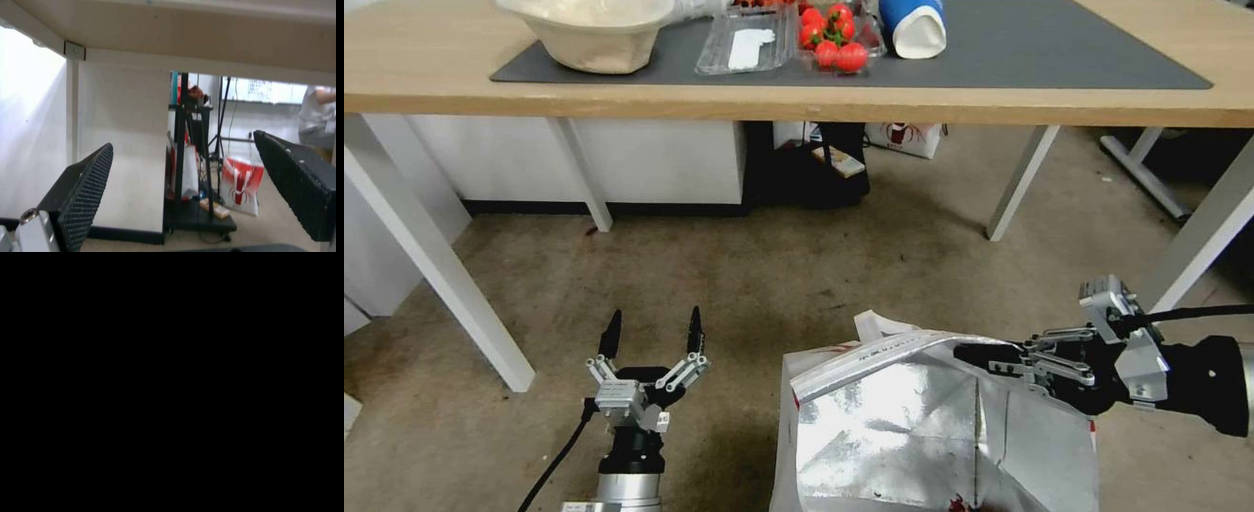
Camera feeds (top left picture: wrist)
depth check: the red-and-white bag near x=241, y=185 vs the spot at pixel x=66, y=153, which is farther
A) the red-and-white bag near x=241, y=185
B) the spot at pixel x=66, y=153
A
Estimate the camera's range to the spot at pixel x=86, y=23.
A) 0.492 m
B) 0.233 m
A
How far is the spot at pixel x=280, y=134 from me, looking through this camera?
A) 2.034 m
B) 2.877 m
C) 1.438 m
B
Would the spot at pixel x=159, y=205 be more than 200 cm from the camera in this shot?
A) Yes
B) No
B
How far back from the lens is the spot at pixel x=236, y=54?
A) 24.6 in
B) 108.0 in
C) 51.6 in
A
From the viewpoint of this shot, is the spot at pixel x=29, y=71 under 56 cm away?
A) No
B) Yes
A
